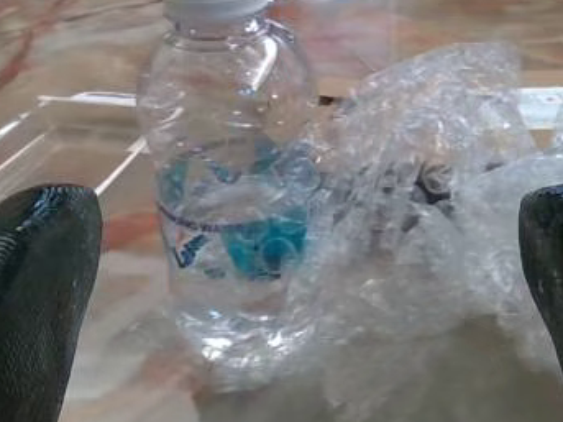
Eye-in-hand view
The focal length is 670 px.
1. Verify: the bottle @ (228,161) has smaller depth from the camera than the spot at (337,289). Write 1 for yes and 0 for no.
1
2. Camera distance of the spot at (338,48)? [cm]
47.6 centimetres
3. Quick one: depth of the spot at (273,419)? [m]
0.216 metres
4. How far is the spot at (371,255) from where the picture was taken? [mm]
207 millimetres
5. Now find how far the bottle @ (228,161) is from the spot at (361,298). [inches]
2.6 inches
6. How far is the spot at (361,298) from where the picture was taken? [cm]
21.9 centimetres
